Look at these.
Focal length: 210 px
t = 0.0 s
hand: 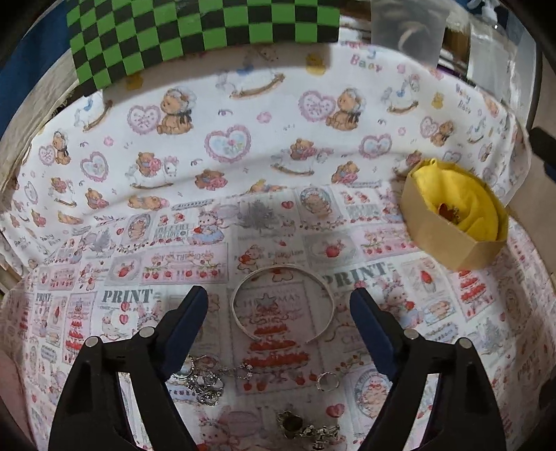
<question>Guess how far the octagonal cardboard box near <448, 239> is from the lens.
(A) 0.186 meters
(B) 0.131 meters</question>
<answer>B</answer>
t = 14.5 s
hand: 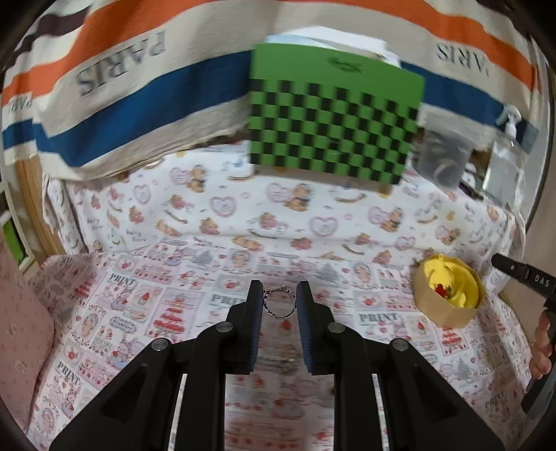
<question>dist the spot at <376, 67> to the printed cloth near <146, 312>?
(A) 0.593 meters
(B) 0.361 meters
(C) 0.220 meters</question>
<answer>B</answer>
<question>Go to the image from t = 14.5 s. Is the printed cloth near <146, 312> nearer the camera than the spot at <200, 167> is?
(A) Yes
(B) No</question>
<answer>A</answer>
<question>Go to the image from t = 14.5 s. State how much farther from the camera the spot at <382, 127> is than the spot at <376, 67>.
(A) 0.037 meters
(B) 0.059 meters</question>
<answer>A</answer>
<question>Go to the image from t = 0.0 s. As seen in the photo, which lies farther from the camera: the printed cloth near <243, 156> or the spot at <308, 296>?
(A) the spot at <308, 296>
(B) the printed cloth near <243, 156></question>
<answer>B</answer>
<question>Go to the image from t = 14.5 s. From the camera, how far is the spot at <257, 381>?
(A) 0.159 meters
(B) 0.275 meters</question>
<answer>A</answer>
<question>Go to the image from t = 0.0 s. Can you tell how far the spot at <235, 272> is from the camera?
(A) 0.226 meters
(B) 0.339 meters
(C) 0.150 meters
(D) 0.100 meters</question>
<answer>C</answer>
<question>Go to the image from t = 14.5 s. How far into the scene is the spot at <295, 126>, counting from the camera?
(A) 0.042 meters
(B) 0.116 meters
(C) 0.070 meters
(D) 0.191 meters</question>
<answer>D</answer>
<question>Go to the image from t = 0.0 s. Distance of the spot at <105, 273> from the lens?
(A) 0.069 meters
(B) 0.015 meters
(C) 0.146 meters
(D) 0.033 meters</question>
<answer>C</answer>
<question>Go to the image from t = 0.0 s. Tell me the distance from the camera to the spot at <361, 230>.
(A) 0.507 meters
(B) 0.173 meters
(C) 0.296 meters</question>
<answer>B</answer>
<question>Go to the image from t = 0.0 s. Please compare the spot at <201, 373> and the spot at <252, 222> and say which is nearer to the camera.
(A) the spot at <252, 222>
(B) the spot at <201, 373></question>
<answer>B</answer>
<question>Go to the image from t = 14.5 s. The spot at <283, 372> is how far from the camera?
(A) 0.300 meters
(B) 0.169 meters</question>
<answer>B</answer>
